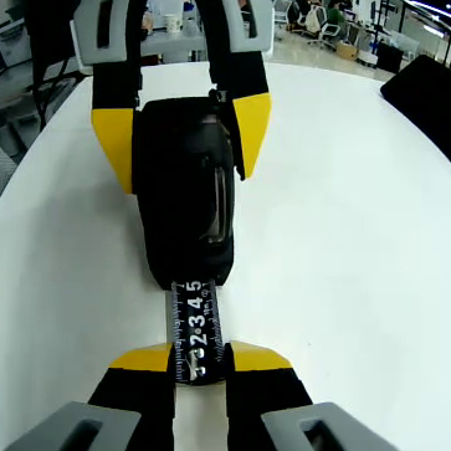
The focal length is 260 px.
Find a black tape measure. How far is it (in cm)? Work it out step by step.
Location: (195, 307)
Edges: (172, 334), (220, 331)
Apparent size = sqrt((220 - 172)^2 + (334 - 331)^2) = 48 px
Physical size: about 2.3 cm
Depth = focal length * physical size / apparent size = 260 * 2.3 / 48 = 12.5 cm
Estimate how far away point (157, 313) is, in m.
0.138
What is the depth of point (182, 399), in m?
0.107
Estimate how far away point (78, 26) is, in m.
0.090
